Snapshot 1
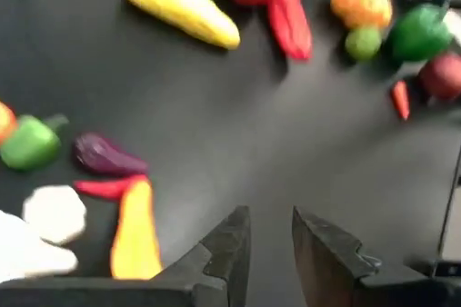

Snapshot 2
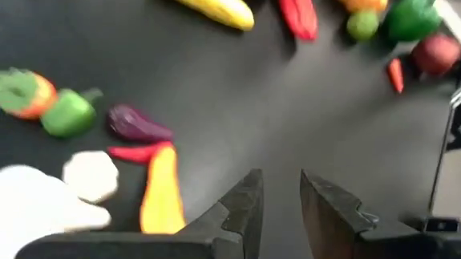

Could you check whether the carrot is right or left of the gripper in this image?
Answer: Right
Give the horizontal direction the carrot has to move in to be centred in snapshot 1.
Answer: Left
